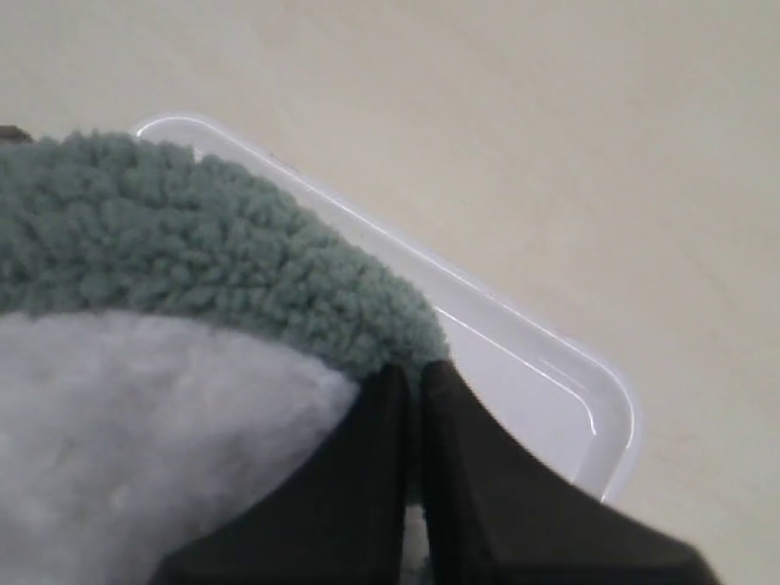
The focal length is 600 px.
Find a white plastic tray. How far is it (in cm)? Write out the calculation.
Location: (556, 396)
Opposite edges: (212, 122), (634, 460)
Size in pixels = √((634 - 212)² + (460 - 122)²) = 541 px
True size ≈ 23.9 cm
Distance = focal length × true size / size in pixels = 600 × 23.9 / 541 = 26.5 cm
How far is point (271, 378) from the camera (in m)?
0.114
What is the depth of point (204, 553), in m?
0.056
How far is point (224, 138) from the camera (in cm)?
28.1
